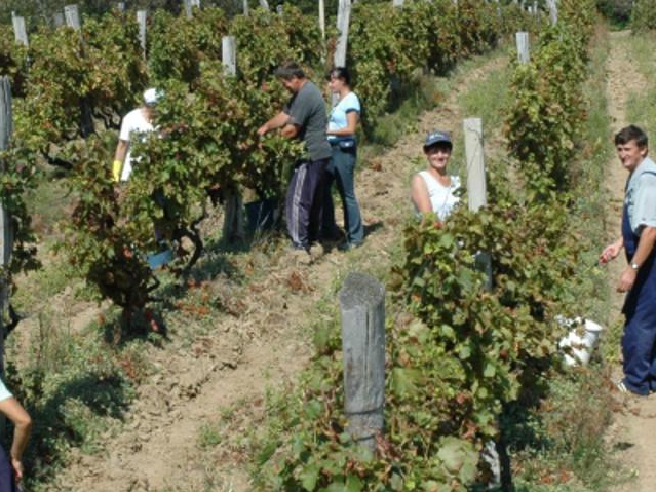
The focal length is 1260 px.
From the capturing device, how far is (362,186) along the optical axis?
13.0 metres

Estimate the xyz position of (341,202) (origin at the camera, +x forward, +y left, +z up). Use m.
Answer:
(11.35, -0.12, 0.39)

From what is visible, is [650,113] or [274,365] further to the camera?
[650,113]

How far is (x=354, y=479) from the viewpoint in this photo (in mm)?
4010

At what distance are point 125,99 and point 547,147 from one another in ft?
21.7

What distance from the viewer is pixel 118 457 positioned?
710 centimetres

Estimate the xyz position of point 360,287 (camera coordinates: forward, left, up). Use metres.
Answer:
(4.22, -0.11, -0.14)

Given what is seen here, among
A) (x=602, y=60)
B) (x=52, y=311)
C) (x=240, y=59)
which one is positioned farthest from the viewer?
(x=602, y=60)

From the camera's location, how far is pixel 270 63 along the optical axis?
1521 centimetres

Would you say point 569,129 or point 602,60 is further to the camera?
point 602,60

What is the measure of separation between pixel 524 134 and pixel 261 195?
233cm

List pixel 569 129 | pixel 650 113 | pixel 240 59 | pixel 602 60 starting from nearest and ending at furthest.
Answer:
1. pixel 569 129
2. pixel 240 59
3. pixel 650 113
4. pixel 602 60

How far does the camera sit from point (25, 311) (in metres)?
9.68

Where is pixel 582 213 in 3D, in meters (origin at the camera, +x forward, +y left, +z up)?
(11.49, -2.32, 0.30)

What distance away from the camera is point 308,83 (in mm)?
9897

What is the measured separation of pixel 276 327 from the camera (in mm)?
8938

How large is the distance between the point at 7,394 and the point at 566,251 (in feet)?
11.4

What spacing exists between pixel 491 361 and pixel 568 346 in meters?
1.20

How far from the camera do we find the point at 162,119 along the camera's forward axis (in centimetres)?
946

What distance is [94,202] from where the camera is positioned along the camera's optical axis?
8262mm

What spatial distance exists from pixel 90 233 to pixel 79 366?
862 mm

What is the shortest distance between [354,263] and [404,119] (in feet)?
21.4
